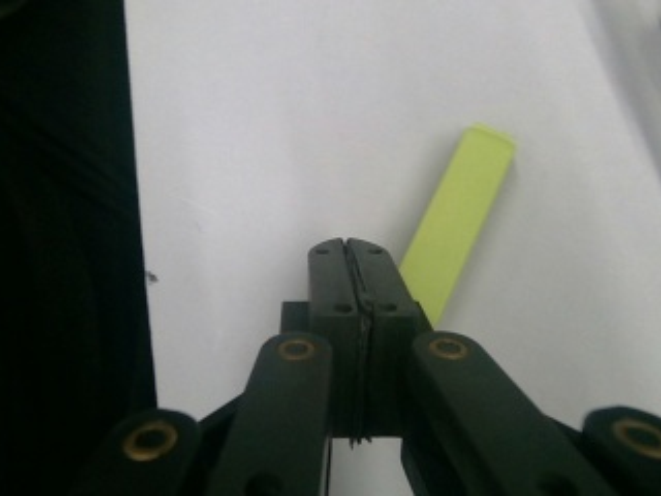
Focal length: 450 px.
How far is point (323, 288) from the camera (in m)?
0.081
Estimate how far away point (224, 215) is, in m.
0.122
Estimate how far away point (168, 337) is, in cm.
11.6
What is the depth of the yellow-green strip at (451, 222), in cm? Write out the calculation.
Physical span ≈ 1.4 cm
Edges: (427, 211), (478, 234)
Span in pixels = √((478 − 427)² + (234 − 211)²) = 56 px
Distance from the camera = focal length × physical span / span in pixels = 450 × 1.4 / 56 = 11.2 cm
